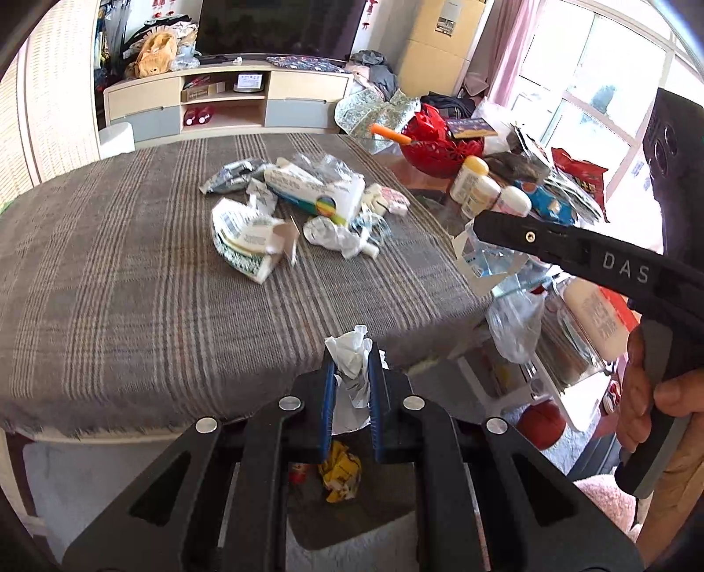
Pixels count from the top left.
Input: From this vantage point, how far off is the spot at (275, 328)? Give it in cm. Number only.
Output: 24.7
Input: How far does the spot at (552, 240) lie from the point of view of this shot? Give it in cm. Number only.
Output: 9.0
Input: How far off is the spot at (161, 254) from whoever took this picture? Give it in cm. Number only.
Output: 26.3
